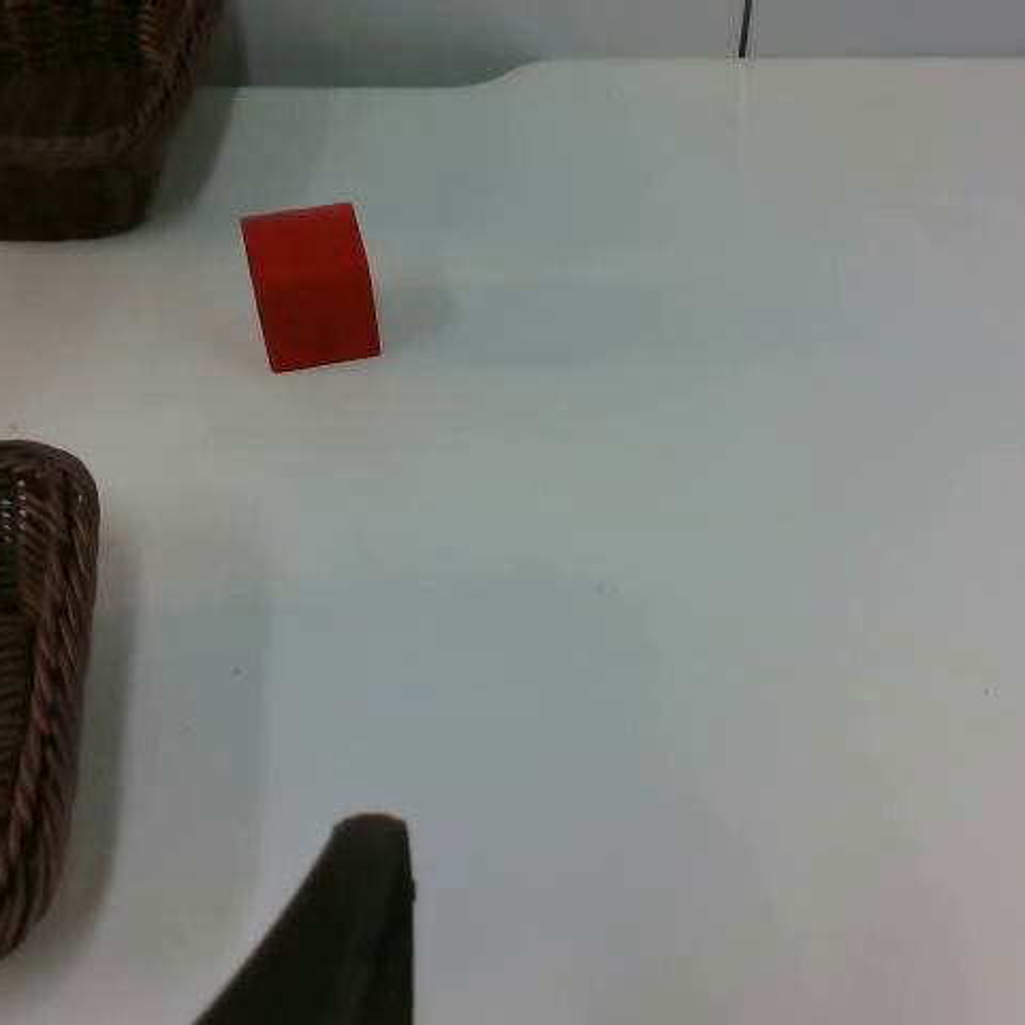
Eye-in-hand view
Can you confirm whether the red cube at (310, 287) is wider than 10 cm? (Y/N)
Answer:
N
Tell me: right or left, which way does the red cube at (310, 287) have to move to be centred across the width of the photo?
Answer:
right
